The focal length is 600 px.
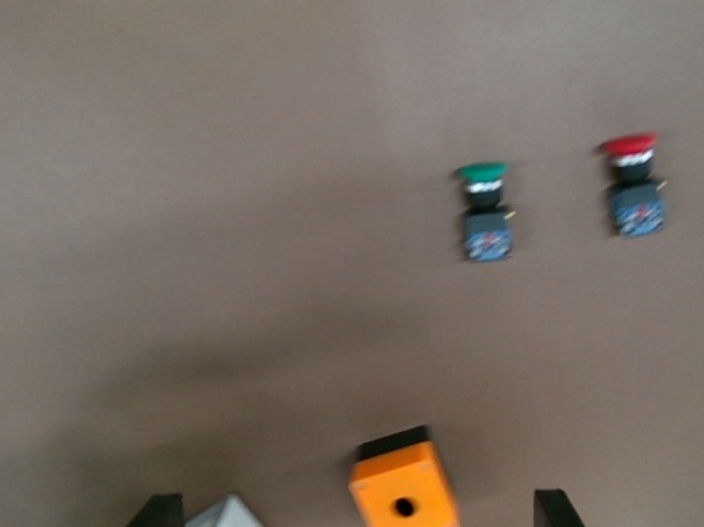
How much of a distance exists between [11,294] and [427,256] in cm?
39.2

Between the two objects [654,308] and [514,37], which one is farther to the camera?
[654,308]

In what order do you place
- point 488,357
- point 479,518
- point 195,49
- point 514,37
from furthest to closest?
point 479,518 > point 488,357 > point 195,49 > point 514,37

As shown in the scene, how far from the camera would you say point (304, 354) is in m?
0.560

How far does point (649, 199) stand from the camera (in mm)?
460

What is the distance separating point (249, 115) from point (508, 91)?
0.216 meters

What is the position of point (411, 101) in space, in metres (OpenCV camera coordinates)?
(0.050, -0.133, 0.492)

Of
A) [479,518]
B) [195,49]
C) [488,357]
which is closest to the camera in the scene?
[195,49]

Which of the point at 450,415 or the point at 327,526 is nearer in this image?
the point at 450,415

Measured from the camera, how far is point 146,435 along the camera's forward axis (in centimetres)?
60.2

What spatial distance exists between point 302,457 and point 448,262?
244 mm

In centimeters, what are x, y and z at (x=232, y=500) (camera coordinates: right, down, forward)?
(-11.9, 23.8, 59.5)

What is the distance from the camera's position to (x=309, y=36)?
1.604 feet

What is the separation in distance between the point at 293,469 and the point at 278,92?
35.9 centimetres

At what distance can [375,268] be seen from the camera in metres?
0.531

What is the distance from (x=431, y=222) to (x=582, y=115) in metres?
0.152

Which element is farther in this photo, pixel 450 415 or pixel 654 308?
pixel 450 415

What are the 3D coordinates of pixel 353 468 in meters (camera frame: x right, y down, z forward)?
(0.002, 0.204, 0.584)

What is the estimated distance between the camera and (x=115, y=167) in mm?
537

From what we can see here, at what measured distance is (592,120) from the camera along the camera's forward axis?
1.564ft

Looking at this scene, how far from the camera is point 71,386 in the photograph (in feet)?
1.962

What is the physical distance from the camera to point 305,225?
0.529 m

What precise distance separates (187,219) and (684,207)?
1.415ft
